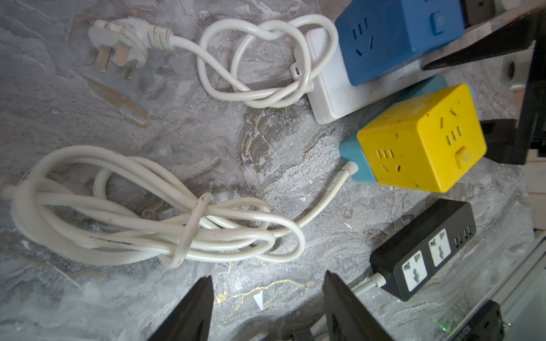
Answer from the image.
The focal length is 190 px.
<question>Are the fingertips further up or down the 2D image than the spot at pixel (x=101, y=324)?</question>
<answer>Up</answer>
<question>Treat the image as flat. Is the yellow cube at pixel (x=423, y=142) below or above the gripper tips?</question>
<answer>Above</answer>
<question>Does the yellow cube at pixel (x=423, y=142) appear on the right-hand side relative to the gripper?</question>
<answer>Yes</answer>
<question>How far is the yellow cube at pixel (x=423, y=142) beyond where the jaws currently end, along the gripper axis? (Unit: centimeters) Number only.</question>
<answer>6.8</answer>
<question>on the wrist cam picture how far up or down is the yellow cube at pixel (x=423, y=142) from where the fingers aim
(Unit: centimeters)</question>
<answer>up by 4.6</answer>
